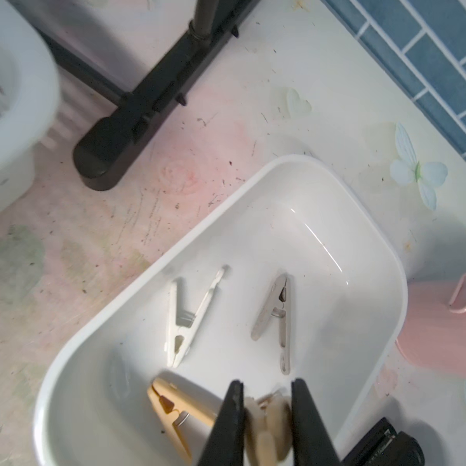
am i left of the white tray at <289, 181>
Yes

From the end effector's own viewpoint, up or down to point at the white tray at <289, 181>?
up

Along the gripper's pointing direction, would the white clothespin at <185, 330> lie beyond a 1.7 inches advance?
Yes

Left/right offset of the white clothespin at <185, 330> with respect to the end effector? Answer in inches. Digits only. Count right as positive.
-2.4

Distance from the jaw tips to the white tray at <289, 181> along the approach axis? Answer in inches. Digits only.
6.5

Say whether the tan clothespin at <268, 427> is less than 1.1 inches from the pincer tips.
Yes

